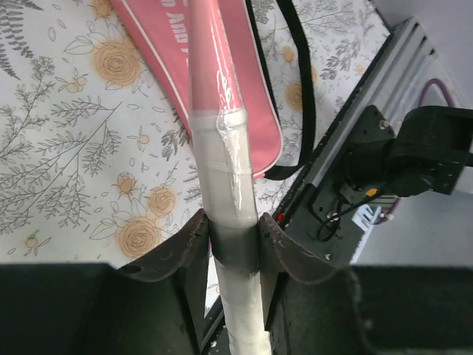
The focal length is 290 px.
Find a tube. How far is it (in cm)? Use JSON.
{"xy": [217, 117], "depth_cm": 10.7}
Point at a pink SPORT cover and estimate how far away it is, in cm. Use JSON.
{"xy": [157, 24], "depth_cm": 28.4}
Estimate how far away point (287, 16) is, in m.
0.38
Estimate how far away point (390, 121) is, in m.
0.46
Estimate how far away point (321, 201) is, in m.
0.38
